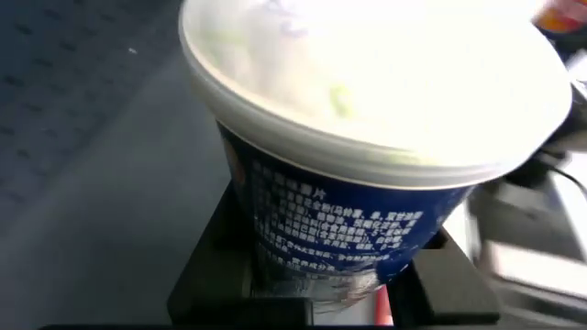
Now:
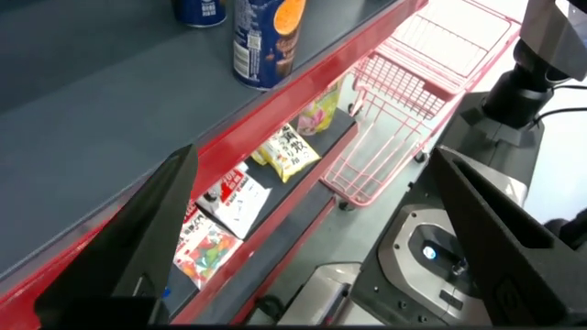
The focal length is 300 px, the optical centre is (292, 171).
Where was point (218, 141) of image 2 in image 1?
out of view
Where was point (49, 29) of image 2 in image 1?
out of view
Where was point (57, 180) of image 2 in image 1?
out of view
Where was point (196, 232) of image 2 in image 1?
out of view
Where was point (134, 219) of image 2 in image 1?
on the gripper
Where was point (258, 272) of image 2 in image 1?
out of view
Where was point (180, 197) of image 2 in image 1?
on the gripper
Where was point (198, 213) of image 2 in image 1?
out of view
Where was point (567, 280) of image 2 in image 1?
on the gripper
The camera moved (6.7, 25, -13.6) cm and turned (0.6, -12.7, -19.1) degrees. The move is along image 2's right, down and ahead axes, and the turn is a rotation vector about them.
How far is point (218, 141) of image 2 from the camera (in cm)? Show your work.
In image 1: out of view, so can't triangulate
Estimated depth ≈ 28.1 cm
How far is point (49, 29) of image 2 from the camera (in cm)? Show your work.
In image 1: out of view, so can't triangulate
Estimated depth ≈ 33.4 cm
